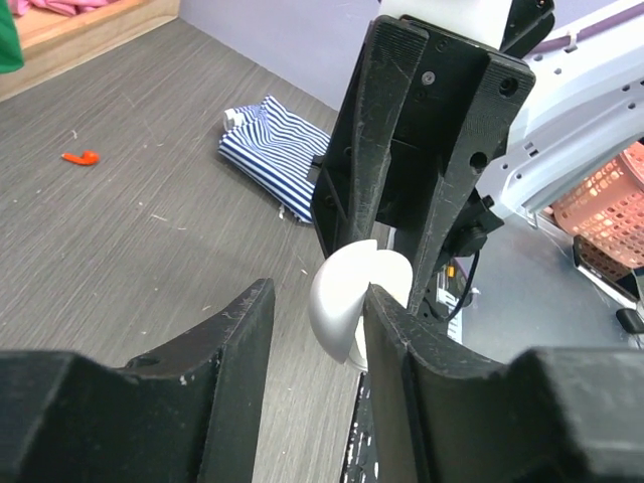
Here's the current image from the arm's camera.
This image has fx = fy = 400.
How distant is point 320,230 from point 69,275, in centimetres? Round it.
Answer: 27 centimetres
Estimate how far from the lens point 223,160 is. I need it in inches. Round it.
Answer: 20 inches
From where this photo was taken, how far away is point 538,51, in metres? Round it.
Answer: 0.30 metres
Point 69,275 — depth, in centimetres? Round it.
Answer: 35 centimetres
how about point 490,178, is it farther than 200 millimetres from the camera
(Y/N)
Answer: Y
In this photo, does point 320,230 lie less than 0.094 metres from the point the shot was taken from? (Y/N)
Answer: N
